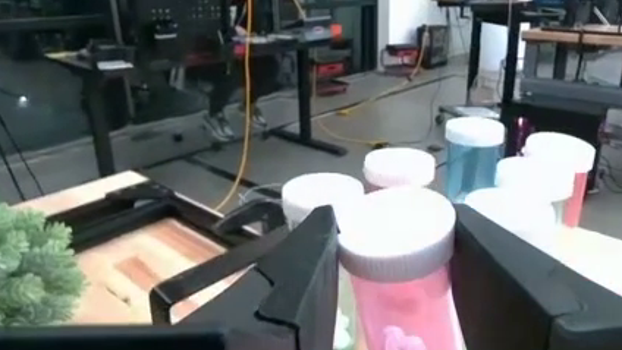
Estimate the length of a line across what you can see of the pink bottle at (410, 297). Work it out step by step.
True size ≈ 1.9 cm
Edges: (357, 301), (450, 295)
Size in pixels = √((450 - 357)² + (301 - 295)²) = 93 px
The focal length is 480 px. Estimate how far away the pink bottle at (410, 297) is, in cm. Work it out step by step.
Distance from the camera = focal length × true size / size in pixels = 480 × 1.9 / 93 = 9.8 cm
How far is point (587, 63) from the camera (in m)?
3.208
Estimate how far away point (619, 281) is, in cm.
21.2
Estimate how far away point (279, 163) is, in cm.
301.6
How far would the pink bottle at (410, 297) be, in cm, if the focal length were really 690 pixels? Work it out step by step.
Distance from the camera = focal length × true size / size in pixels = 690 × 1.9 / 93 = 14.1 cm
